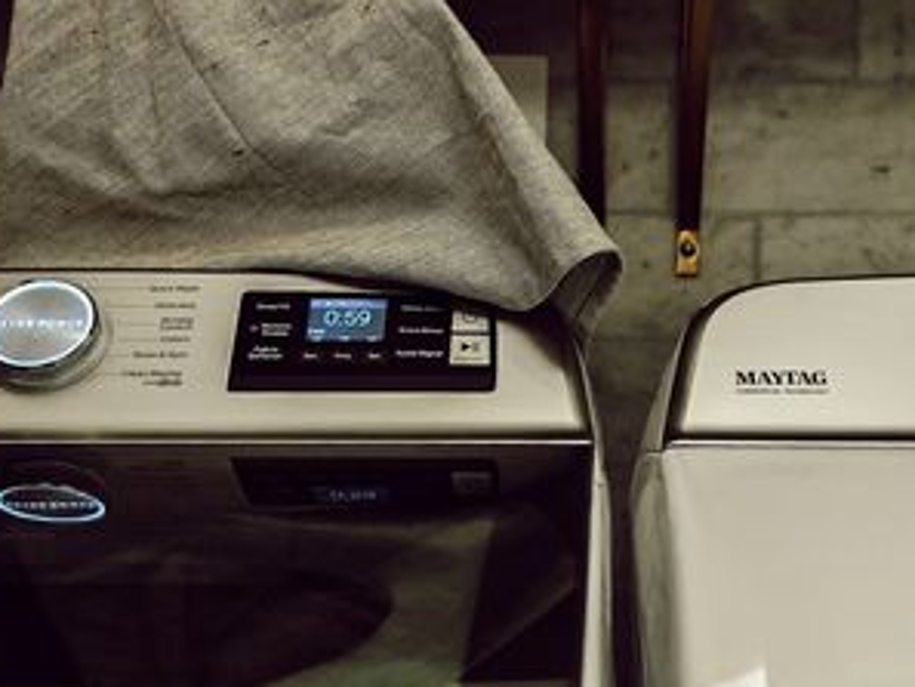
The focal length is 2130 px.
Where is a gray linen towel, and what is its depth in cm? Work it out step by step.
Location: (272, 109)
Opposite edges: (13, 23), (611, 244)
Apparent size = √((611 − 13)² + (244 − 23)²) = 638 px
Real size ≈ 38.7 cm
Depth = focal length × real size / apparent size = 2130 × 38.7 / 638 = 129.2 cm
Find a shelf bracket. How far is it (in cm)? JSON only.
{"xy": [691, 106], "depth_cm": 146.5}
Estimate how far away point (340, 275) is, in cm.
129.7
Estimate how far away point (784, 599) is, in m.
1.02
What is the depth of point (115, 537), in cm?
112.2
